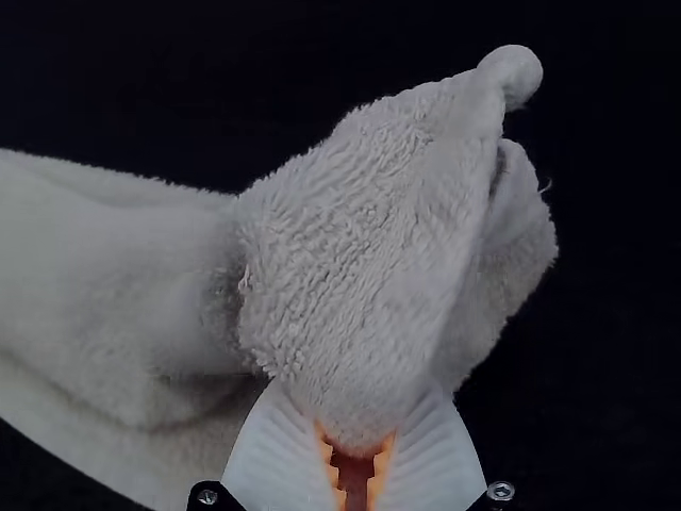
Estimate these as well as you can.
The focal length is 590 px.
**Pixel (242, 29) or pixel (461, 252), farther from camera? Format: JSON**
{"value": "pixel (242, 29)"}

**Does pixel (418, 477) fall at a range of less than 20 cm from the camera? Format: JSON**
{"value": true}

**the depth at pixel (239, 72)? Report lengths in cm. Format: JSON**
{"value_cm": 26}

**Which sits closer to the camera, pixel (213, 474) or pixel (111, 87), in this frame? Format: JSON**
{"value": "pixel (213, 474)"}

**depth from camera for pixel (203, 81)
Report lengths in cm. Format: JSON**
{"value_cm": 26}

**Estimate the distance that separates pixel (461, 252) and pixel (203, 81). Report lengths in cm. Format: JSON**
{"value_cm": 18}

